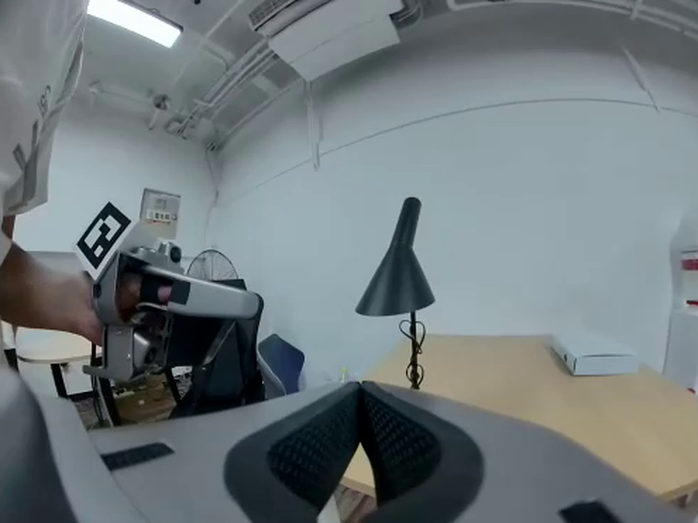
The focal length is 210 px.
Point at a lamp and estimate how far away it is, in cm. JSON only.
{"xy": [399, 288], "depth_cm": 34.5}
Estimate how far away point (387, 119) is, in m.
1.320
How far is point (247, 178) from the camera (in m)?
2.083
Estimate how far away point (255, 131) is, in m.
2.050
